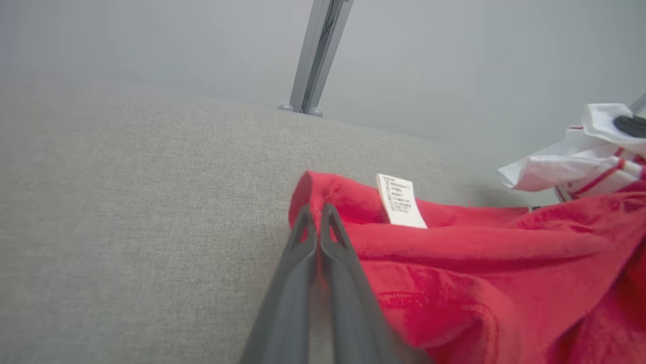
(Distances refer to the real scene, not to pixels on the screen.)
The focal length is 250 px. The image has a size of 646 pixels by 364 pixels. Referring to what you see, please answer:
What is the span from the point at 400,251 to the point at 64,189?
193mm

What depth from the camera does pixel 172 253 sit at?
0.441ft

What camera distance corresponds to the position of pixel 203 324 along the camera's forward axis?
0.115 meters

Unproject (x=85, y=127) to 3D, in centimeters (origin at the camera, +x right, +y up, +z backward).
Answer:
(-18.5, 3.6, -18.8)

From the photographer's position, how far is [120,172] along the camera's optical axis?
164 mm

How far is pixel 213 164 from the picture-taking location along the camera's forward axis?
0.642 ft

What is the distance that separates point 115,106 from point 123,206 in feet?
0.425

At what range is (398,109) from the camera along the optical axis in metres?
0.656

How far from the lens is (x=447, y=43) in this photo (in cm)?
55.1

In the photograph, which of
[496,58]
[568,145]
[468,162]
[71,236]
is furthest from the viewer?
[496,58]

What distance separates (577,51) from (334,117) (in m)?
0.637

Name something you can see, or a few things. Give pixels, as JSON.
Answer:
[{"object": "red garment", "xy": [454, 268]}]

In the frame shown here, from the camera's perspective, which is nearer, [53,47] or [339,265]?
[339,265]

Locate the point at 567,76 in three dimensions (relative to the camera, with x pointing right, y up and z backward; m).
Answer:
(0.663, 0.262, -0.650)

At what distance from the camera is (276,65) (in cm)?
52.7

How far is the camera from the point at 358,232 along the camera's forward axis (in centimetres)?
11.3

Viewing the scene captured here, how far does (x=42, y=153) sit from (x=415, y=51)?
2.023 feet

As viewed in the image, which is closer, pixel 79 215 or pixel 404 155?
pixel 79 215
